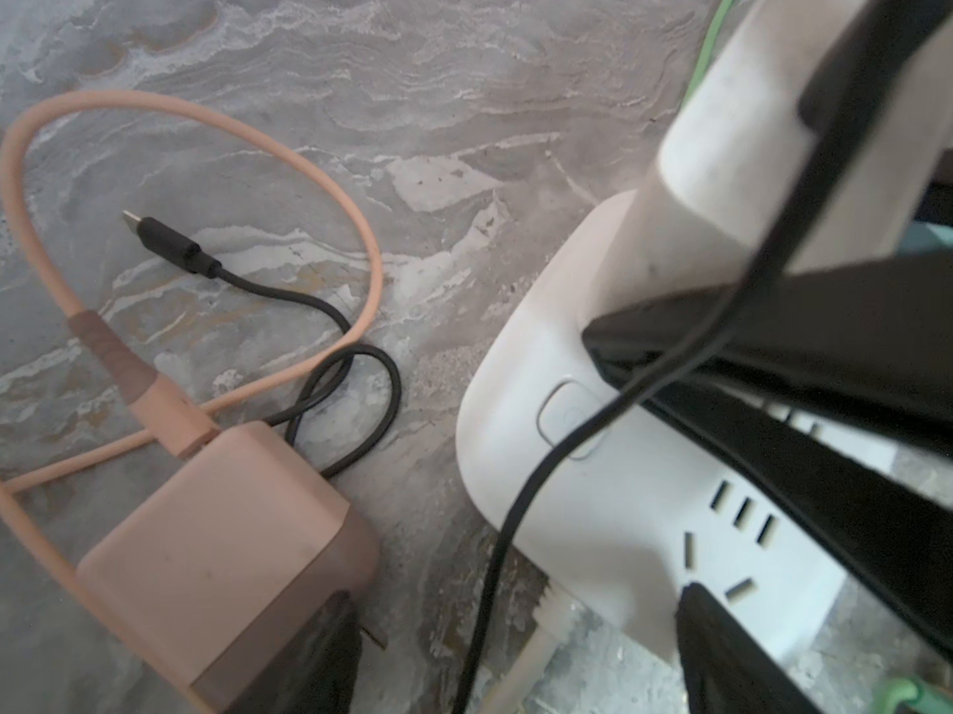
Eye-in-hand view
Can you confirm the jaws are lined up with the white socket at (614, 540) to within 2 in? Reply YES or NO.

YES

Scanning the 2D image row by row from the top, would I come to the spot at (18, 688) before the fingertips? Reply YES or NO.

NO

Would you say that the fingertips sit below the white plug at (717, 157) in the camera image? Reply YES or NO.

YES

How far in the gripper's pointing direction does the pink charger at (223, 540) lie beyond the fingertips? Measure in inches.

Approx. 0.3 in

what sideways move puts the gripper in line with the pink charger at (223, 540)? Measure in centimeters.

Left by 6.2 cm

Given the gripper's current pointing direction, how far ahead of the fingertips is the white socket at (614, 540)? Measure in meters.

Approx. 0.011 m

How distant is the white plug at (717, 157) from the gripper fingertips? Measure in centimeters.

Approx. 8.8 cm

